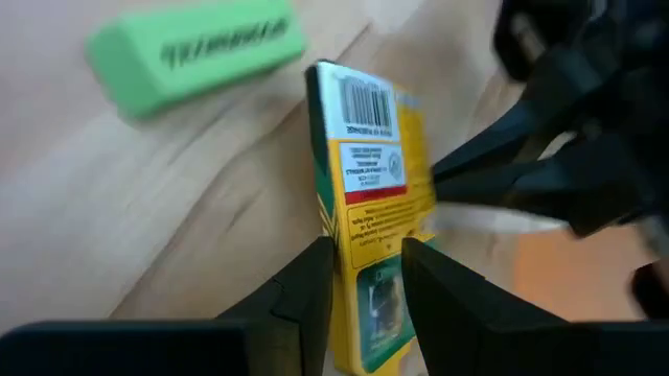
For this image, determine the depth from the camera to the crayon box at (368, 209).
11.1 cm

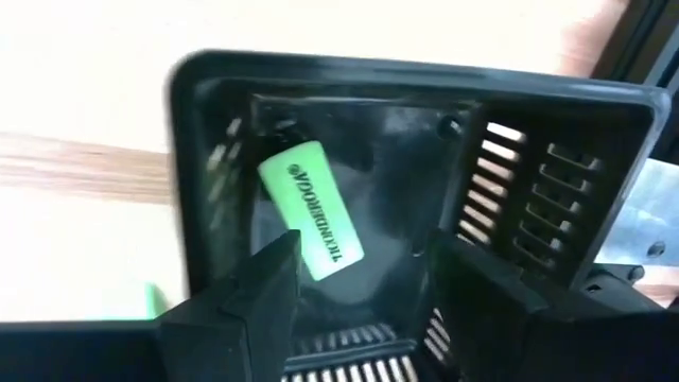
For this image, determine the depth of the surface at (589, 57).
13.2 cm

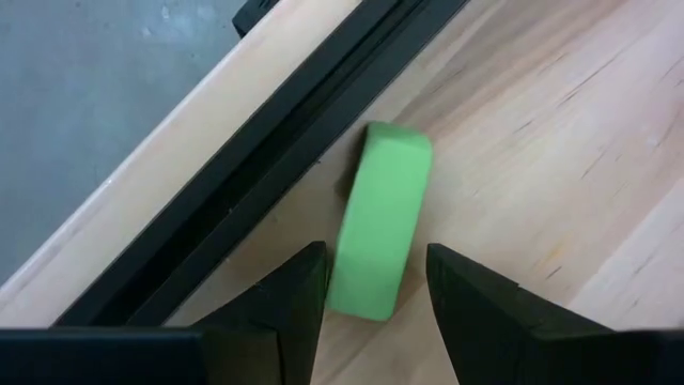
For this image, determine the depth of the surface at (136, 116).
74.1 cm

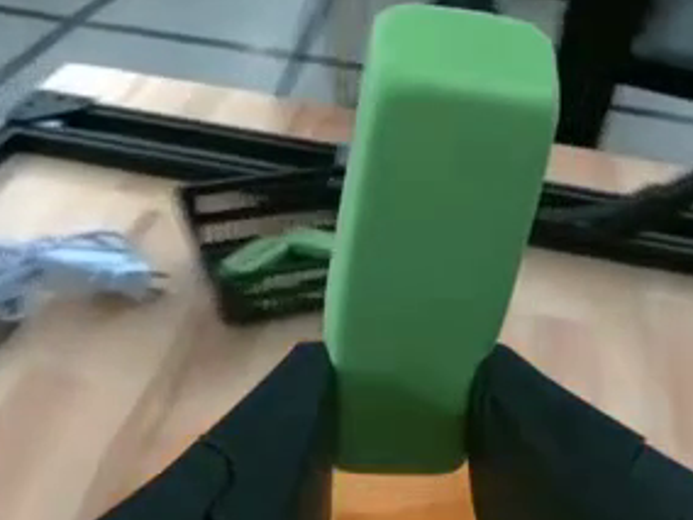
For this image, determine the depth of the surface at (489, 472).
9.1 cm

